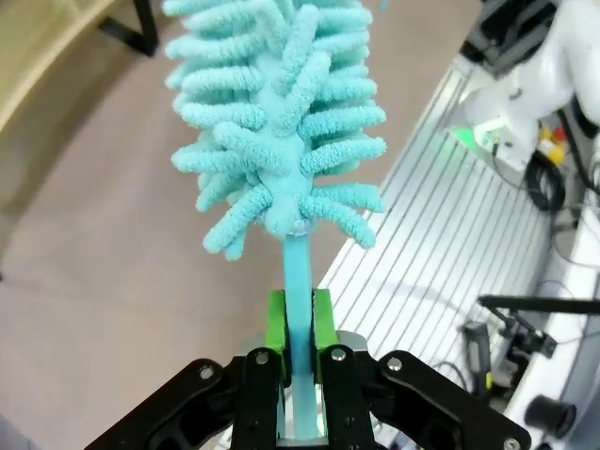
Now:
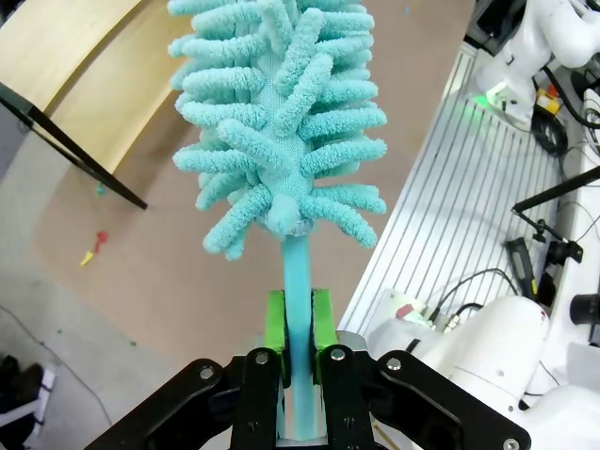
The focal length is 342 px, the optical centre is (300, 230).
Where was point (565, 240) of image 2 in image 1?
[538, 333]
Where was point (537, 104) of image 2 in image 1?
[538, 149]
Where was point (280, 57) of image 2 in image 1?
moved
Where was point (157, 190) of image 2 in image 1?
[14, 259]
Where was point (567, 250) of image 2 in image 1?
[538, 343]
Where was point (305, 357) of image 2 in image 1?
moved
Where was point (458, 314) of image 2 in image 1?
hidden
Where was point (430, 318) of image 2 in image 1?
hidden
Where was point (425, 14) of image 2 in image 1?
[408, 15]
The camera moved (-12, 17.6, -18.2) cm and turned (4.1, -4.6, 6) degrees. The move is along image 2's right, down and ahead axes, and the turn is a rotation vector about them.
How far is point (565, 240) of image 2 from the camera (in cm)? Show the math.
In image 1: (538, 333)
Lens distortion: too large to triangulate
Depth by eye ≈ 70.7 cm
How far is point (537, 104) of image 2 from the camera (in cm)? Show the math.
In image 1: (538, 149)
Lens distortion: too large to triangulate
Depth by eye ≈ 83.8 cm
